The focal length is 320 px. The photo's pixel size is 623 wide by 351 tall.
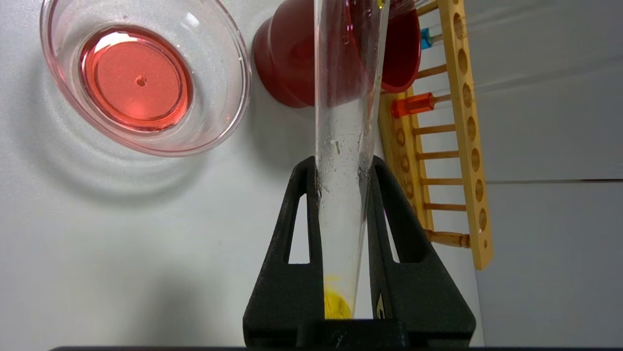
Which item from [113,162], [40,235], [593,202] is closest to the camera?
[40,235]

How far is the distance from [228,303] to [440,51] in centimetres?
44.1

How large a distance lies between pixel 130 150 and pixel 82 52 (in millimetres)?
51

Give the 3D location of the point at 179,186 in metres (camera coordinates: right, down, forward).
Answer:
(-0.079, 0.004, 0.186)

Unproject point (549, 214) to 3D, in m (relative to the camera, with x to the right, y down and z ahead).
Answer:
(0.329, 0.050, 0.439)

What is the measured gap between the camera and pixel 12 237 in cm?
13.3

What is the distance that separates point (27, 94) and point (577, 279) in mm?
603

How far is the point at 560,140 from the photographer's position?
408mm

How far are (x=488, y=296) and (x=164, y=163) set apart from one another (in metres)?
0.558

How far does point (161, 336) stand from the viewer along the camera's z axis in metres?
0.175

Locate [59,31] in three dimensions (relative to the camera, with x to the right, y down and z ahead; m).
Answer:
(-0.118, -0.068, 0.146)

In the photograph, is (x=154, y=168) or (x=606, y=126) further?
(x=606, y=126)

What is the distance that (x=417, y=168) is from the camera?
36.5cm

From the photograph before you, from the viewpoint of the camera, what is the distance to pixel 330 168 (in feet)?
0.522

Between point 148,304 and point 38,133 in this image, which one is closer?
point 38,133

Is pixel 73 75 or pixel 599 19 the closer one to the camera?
pixel 73 75

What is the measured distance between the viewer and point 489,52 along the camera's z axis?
43.8 centimetres

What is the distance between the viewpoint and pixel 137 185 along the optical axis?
0.169m

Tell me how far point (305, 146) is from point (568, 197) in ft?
1.258

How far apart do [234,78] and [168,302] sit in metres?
0.145

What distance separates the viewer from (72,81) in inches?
5.88

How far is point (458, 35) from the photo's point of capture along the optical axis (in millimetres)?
273

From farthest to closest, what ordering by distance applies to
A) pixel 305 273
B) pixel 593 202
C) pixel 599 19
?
pixel 593 202 → pixel 599 19 → pixel 305 273
